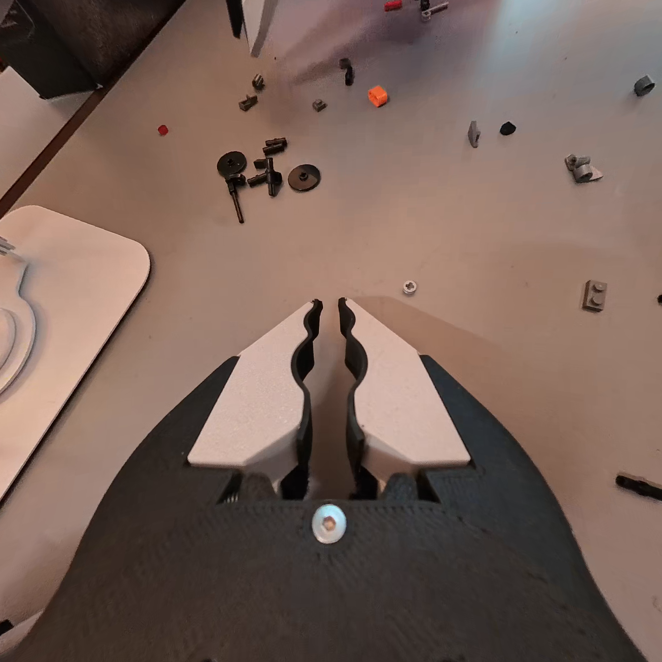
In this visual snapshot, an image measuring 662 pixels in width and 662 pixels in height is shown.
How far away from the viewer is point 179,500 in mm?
56

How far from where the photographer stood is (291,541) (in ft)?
0.15

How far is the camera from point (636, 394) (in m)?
0.13

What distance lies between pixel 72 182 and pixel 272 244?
20.7cm

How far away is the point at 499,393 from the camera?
14.2cm

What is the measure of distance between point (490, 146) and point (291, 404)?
8.67 inches

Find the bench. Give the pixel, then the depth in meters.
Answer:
[394,232], 0.180 meters

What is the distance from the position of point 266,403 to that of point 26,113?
17.42 inches

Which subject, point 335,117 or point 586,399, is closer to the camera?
point 586,399

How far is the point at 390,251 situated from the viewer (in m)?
0.18

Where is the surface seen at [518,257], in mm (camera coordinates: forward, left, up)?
(163, -110, 43)

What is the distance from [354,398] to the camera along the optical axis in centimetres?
7.9

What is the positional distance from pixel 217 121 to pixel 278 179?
99 millimetres

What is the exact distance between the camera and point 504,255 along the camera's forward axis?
0.16 m

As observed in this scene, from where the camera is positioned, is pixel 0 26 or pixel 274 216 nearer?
pixel 274 216

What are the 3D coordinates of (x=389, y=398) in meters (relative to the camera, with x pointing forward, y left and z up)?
(0.079, -0.017, -0.019)

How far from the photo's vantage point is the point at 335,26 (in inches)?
10.14

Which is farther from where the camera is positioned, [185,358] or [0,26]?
[0,26]
